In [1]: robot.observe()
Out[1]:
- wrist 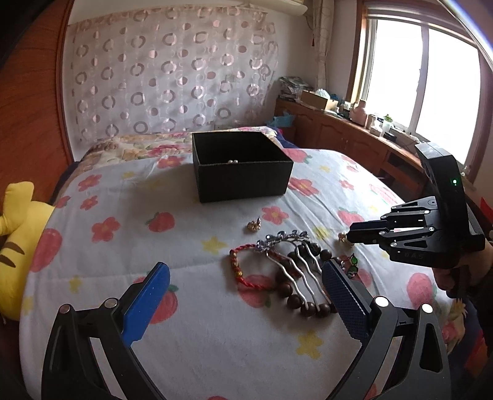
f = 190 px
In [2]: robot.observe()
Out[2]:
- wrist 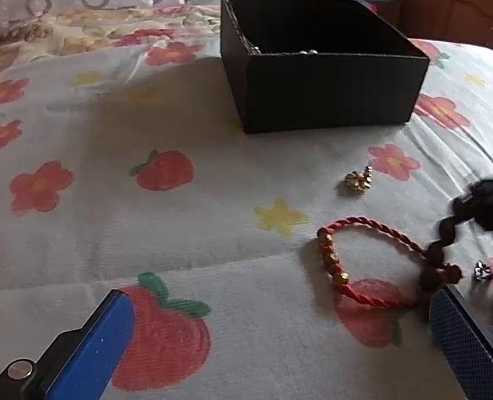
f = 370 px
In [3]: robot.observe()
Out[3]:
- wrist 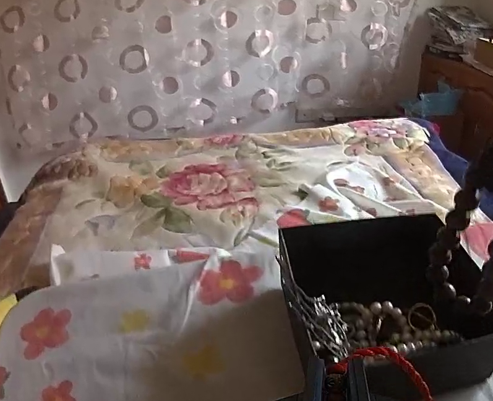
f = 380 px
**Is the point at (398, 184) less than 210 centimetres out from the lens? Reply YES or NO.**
YES

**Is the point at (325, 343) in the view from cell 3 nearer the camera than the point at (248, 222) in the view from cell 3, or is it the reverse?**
the point at (325, 343) in the view from cell 3

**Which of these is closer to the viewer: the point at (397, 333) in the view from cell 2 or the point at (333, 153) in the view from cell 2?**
the point at (397, 333) in the view from cell 2

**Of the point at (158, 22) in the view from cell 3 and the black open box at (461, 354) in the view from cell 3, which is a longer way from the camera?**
the point at (158, 22) in the view from cell 3

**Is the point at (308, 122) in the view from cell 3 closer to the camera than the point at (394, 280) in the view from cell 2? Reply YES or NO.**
NO

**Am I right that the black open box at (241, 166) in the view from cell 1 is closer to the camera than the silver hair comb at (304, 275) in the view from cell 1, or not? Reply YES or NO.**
NO

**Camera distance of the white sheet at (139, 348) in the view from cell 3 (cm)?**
26 centimetres

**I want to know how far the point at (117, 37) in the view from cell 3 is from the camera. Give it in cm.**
174 centimetres

